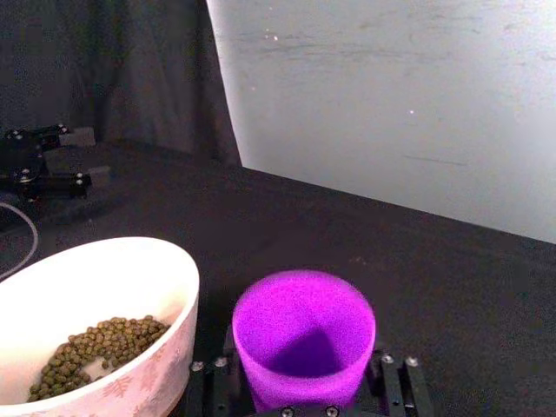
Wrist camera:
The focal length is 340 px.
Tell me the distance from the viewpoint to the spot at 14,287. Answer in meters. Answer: The depth is 0.219 meters.
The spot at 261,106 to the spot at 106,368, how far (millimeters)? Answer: Best guess: 753 millimeters.
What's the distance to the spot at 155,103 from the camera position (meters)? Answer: I'd estimate 0.849 meters.
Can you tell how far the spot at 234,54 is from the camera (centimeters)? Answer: Approximately 86.4 centimeters.
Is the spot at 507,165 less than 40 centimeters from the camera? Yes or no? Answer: No.
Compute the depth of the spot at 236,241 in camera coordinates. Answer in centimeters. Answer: It's about 38.7 centimeters away.
